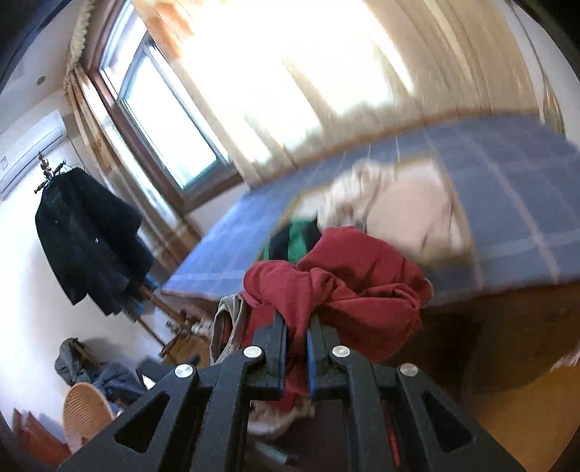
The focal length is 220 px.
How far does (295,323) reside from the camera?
96 millimetres

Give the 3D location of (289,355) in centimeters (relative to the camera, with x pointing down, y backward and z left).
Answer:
(4.5, -8.9, 0.0)

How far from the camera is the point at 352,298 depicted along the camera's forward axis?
4.53 inches

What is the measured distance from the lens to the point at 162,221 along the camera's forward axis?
4.446 ft

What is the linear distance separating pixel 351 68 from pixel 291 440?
834mm

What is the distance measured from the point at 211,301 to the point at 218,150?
86.2 cm

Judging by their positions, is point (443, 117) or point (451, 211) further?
point (443, 117)

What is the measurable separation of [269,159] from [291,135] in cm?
14.7

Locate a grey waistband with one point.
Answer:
(223,320)

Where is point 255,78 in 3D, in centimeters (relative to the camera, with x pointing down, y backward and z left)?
(-55.3, -55.9, 11.3)

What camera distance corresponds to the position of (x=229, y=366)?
2.64 inches

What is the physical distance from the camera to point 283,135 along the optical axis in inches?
27.58

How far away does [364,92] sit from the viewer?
48.3cm

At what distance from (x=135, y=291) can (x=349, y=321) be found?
5.195 ft

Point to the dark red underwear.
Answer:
(348, 283)

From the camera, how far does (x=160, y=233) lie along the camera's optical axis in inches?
55.58

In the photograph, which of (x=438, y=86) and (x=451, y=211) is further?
(x=438, y=86)

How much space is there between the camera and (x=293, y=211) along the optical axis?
1.547 feet

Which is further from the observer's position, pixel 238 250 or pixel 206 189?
pixel 206 189
